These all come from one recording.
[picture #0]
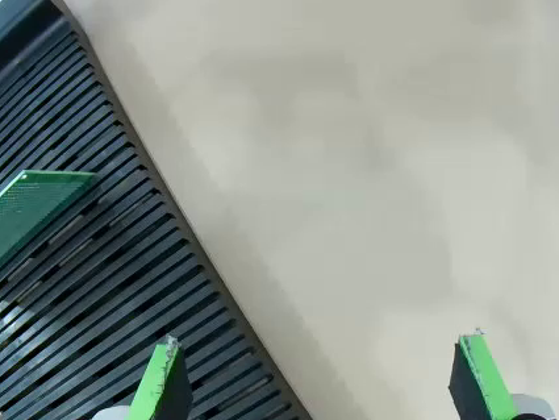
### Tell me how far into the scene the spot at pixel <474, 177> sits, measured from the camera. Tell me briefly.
Around 237 mm.

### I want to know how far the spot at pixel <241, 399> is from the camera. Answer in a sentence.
I'd estimate 222 mm.

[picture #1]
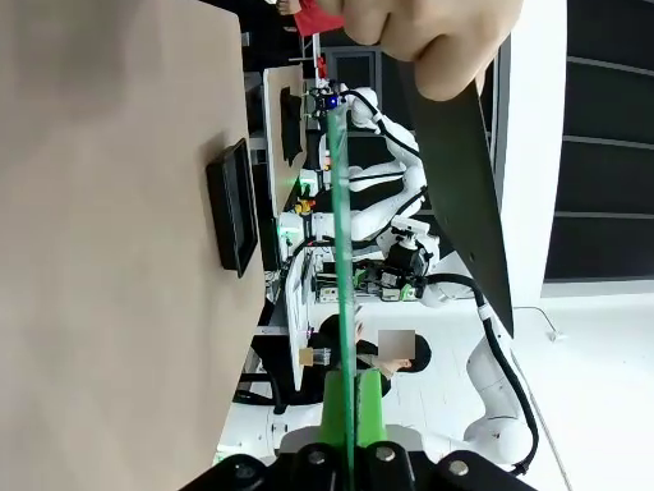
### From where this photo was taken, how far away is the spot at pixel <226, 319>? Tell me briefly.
Approximately 701 mm.

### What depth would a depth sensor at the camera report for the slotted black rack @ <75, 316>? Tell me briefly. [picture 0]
Roughly 244 mm.

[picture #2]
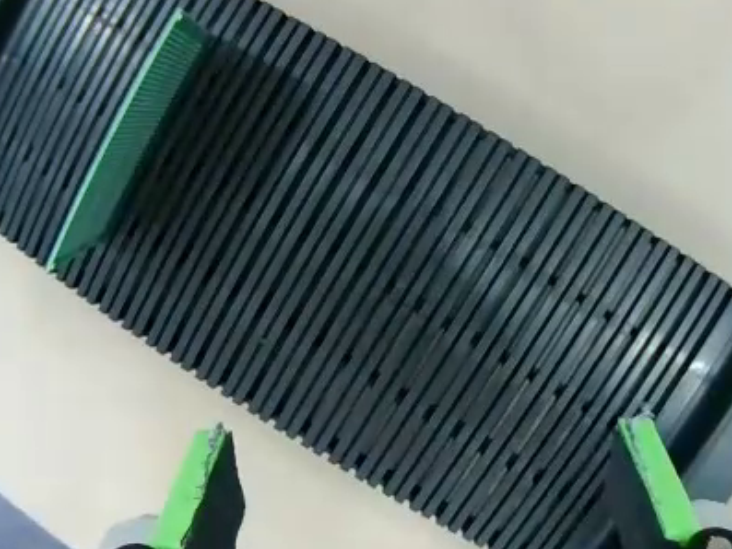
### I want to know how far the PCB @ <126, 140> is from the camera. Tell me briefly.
Maybe 277 mm.

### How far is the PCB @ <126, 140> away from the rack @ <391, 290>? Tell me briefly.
Around 140 mm, point to point.

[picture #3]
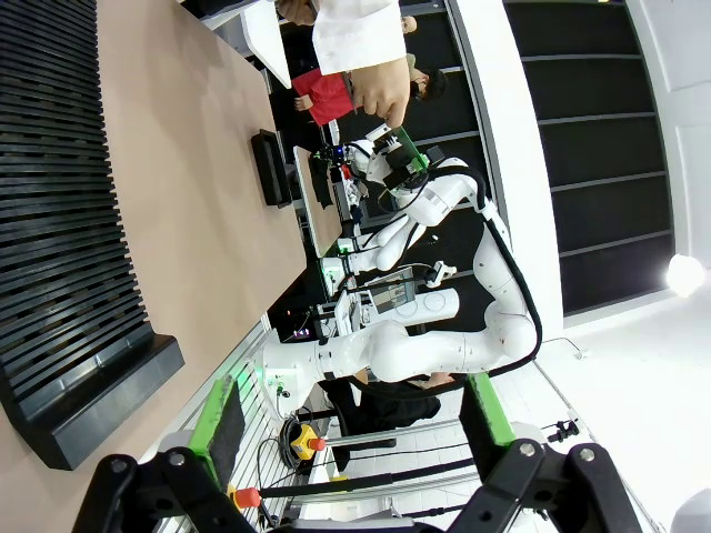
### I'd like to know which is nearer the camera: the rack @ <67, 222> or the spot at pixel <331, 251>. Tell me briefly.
Looks like the rack @ <67, 222>.

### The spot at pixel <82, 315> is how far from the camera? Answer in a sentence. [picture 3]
The camera is 255 mm from the spot at pixel <82, 315>.

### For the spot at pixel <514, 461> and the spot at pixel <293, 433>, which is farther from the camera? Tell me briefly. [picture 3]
Probably the spot at pixel <293, 433>.

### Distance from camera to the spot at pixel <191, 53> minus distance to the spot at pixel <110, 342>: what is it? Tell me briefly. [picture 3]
About 296 mm.

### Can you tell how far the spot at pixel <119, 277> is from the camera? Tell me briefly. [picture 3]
Approximately 316 mm.

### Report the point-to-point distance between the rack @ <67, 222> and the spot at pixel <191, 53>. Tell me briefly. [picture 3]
Best guess: 469 mm.

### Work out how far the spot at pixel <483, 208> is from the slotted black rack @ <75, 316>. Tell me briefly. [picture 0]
Around 228 mm, point to point.

